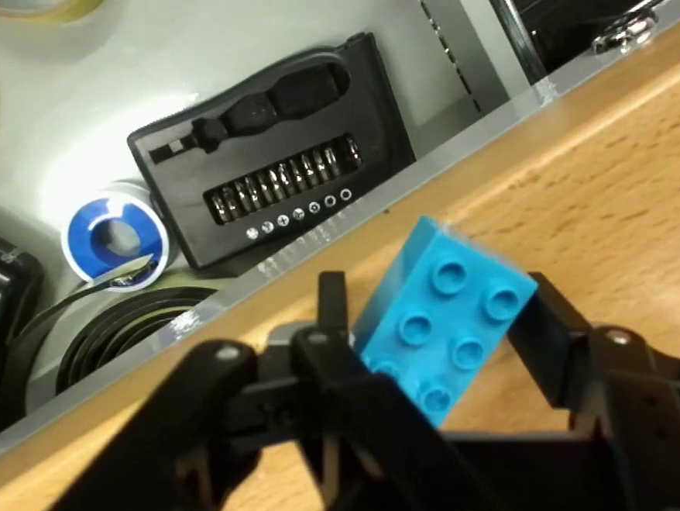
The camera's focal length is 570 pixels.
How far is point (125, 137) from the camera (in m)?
0.31
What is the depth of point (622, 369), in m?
0.11
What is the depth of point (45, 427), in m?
0.25
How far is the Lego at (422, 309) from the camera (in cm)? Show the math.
Actual size ~ 3.5 cm
Opposite edges: (381, 281), (489, 356)
Size in pixels = sqrt((489 - 381)**2 + (356 - 281)**2) = 131 px
Depth = focal length * actual size / size in pixels = 570 * 3.5 / 131 = 15.2 cm
